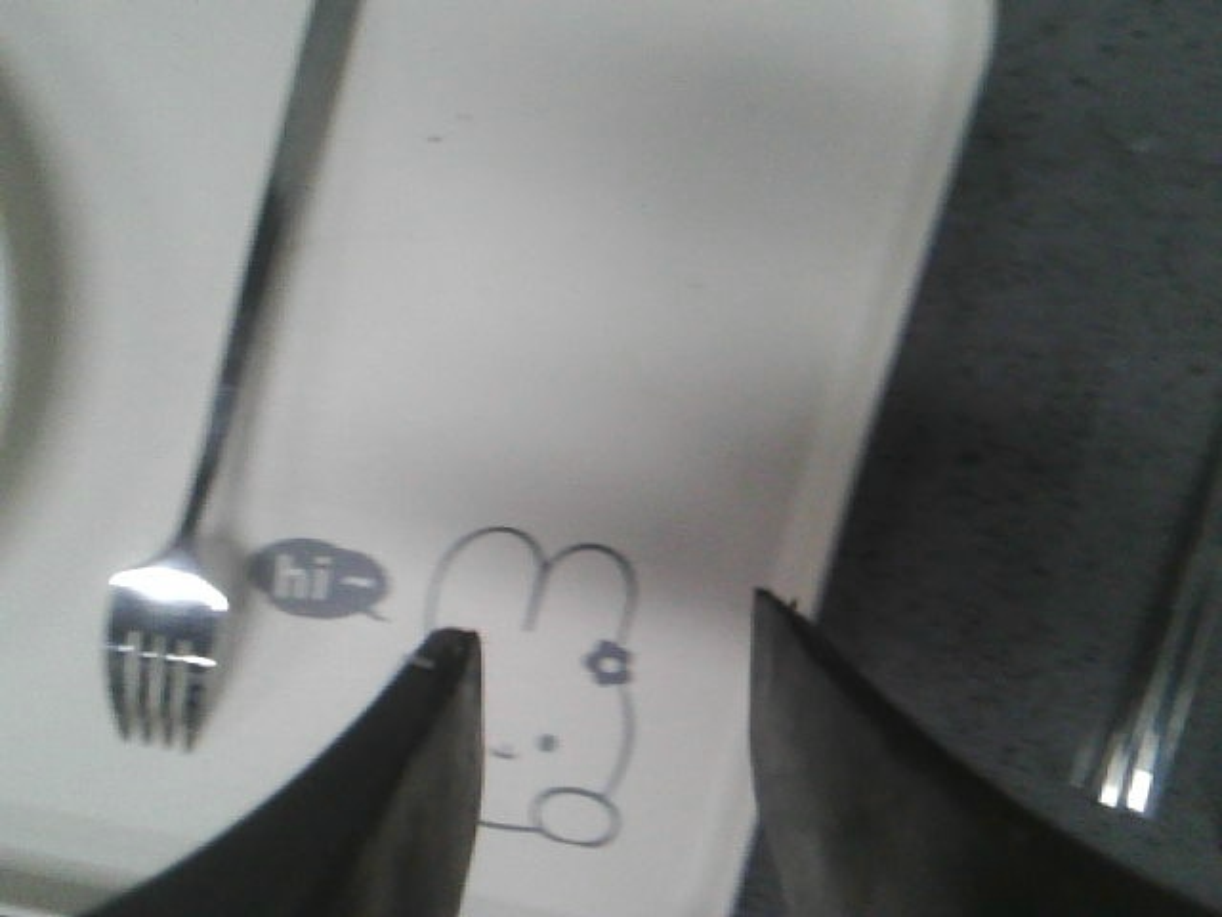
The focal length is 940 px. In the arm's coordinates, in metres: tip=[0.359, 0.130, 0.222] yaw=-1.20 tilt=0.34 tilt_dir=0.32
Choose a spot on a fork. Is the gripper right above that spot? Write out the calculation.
Fork: pixel (167, 610)
Where the gripper would land: (616, 563)
Gap right in the image ~ -0.096 m
Gap up in the image ~ -0.004 m
Image right, in the arm's axes = (cos(yaw), sin(yaw)) = (cos(-1.20), sin(-1.20)) = (0.362, -0.932)
Image up, in the arm's axes = (-sin(yaw), cos(yaw)) = (0.932, 0.362)
Move = gap right * image right + gap up * image up = -0.096 * (0.362, -0.932) + (-0.004) * (0.932, 0.362) = (-0.038, 0.088) m
Goal = tip + move = (0.359, 0.130) + (-0.038, 0.088) = (0.321, 0.218) m
Distance to move = sqrt((-0.038)**2 + 0.088**2) = 0.096 m
Lined up (within 0.02 m)? 0.096 >= 0.02, so no
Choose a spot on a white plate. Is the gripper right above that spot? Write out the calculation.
White plate: pixel (613, 239)
Where the gripper would land: (616, 563)
Gap right in the image ~ 0.001 m
Gap up in the image ~ 0.076 m
Image right, in the arm's axes = (cos(yaw), sin(yaw)) = (cos(-1.20), sin(-1.20)) = (0.362, -0.932)
Image up, in the arm's axes = (-sin(yaw), cos(yaw)) = (0.932, 0.362)
Move = gap right * image right + gap up * image up = 0.001 * (0.362, -0.932) + 0.076 * (0.932, 0.362) = (0.071, 0.027) m
Goal = tip + move = (0.359, 0.130) + (0.071, 0.027) = (0.430, 0.157) m
Distance to move = sqrt(0.071**2 + 0.027**2) = 0.076 m
Lined up (within 0.02 m)? 0.076 >= 0.02, so no
